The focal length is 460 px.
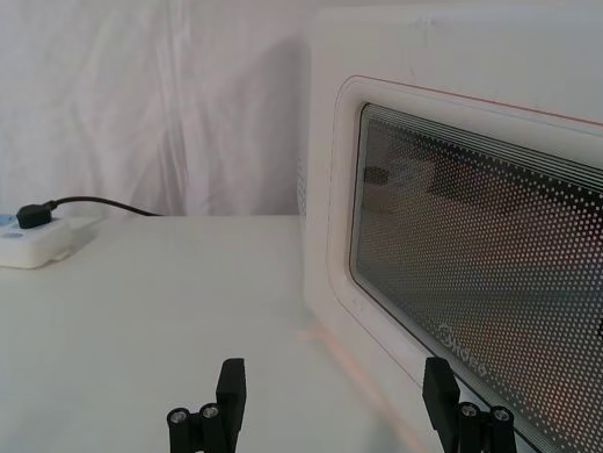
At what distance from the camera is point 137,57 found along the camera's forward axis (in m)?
0.606

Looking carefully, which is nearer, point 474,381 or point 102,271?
point 474,381

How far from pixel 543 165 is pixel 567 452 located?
0.384 ft

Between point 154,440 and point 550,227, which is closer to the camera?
point 550,227

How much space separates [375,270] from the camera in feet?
1.008

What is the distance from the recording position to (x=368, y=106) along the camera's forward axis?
28.3 centimetres

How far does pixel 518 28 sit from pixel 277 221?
1.542 feet

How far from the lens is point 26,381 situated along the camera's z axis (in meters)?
0.330

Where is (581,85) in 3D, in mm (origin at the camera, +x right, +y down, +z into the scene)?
(96, -48, 153)

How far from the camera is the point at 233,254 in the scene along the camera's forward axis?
524 mm

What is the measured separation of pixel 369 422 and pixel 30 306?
31.6 cm

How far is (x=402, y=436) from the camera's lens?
0.290 meters

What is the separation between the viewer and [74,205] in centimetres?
64.8

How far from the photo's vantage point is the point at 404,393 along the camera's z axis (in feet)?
0.952

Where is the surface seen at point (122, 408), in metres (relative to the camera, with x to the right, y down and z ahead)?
(-0.119, 0.120, 0.308)

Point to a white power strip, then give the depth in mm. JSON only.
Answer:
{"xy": [4, 238], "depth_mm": 474}

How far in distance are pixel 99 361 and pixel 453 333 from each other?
26.1cm

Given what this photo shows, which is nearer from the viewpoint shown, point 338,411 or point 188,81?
point 338,411
